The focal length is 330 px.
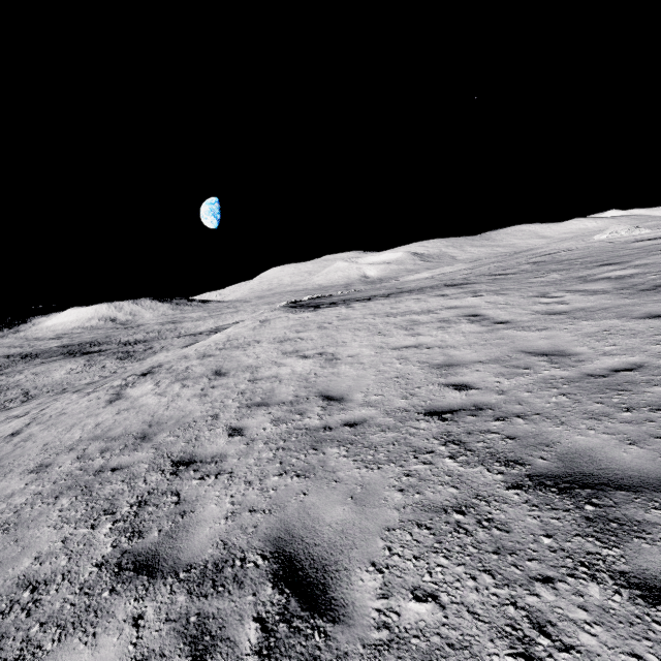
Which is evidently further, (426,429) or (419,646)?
(426,429)

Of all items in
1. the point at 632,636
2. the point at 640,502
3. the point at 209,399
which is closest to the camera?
the point at 632,636

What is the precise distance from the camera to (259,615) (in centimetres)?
234

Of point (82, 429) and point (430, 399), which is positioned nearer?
point (430, 399)

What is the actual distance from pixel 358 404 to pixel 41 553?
4.59m

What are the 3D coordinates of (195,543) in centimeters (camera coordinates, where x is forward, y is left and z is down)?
(330, 135, 213)

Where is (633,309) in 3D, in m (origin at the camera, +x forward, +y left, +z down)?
(7.30, -6.69, -0.47)

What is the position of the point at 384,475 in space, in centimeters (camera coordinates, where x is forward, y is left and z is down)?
(361, -59, 159)

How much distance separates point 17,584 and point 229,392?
5.50m

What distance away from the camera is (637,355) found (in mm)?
5199

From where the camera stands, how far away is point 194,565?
3.00m

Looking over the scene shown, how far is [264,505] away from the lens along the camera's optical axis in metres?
3.62

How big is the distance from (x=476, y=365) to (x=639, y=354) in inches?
94.6

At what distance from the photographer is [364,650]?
193cm

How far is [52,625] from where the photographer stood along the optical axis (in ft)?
9.06

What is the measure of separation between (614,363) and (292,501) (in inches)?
209

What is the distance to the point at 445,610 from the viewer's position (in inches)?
79.6

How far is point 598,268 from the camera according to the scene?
11.9m

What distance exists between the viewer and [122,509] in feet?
14.2

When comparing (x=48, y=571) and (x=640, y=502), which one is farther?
(x=48, y=571)

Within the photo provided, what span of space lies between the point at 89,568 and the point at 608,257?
18019 mm

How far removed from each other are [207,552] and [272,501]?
2.52 feet

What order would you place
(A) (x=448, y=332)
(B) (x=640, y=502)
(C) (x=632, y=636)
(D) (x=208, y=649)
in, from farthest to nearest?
(A) (x=448, y=332) → (B) (x=640, y=502) → (D) (x=208, y=649) → (C) (x=632, y=636)
